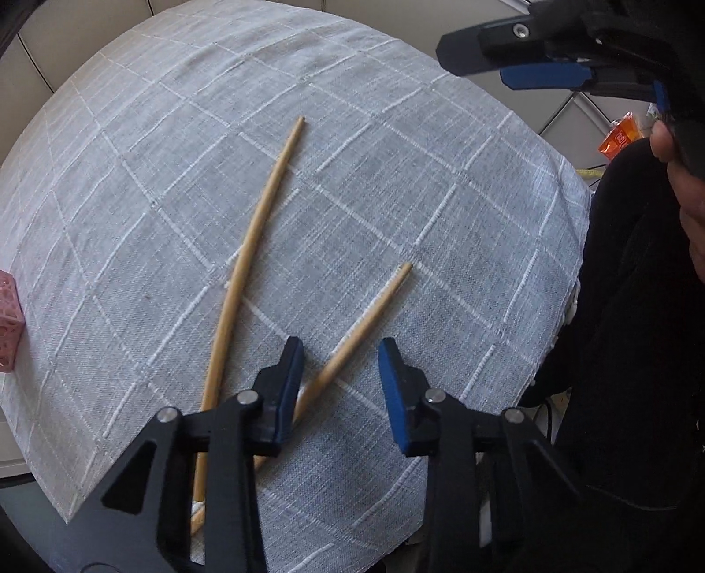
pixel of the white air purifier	not in this picture
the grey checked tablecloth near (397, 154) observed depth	15cm
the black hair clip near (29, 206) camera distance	no black hair clip in view
